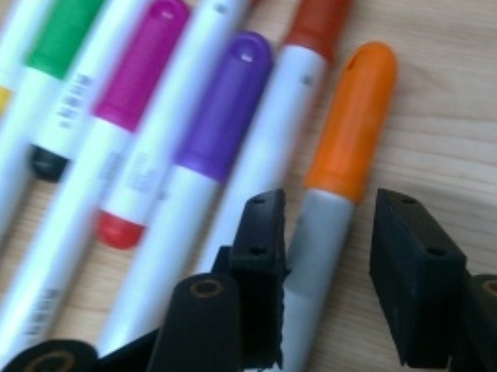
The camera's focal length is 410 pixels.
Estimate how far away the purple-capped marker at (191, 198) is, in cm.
12.1
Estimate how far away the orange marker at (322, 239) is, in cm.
11.3
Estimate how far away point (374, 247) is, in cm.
10.7
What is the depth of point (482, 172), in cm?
11.8
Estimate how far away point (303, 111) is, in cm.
11.7
